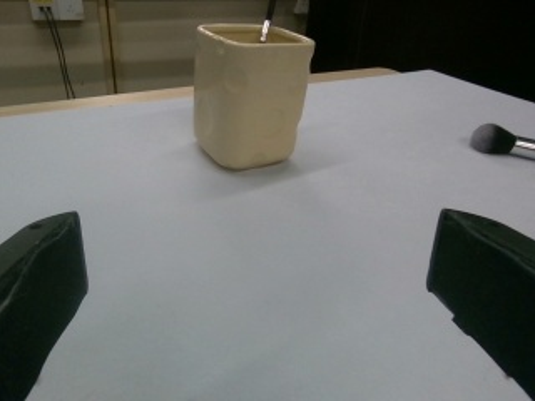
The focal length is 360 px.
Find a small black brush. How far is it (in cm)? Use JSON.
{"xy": [492, 141], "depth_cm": 38.7}
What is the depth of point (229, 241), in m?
0.250
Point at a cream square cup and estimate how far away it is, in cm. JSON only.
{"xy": [251, 74], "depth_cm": 27.2}
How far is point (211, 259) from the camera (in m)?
0.235
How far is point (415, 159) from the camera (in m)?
0.373
